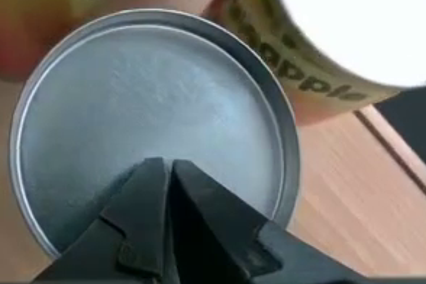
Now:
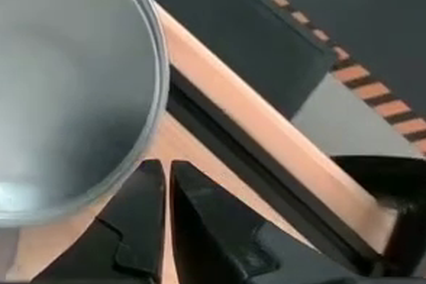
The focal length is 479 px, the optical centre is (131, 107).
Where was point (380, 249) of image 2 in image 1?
out of view
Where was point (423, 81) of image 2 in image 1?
hidden
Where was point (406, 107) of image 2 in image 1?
hidden
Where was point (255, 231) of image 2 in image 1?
on the gripper
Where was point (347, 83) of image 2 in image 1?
hidden
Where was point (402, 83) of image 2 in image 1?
hidden
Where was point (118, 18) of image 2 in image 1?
out of view
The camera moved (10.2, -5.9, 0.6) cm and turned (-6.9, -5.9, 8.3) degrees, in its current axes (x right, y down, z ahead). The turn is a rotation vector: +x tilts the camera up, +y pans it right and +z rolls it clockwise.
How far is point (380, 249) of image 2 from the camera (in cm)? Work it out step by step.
Same point in image 1: out of view, so can't triangulate
Depth ≈ 24.2 cm
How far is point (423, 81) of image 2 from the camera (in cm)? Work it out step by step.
Same point in image 1: hidden, so can't triangulate
Depth ≈ 123.7 cm
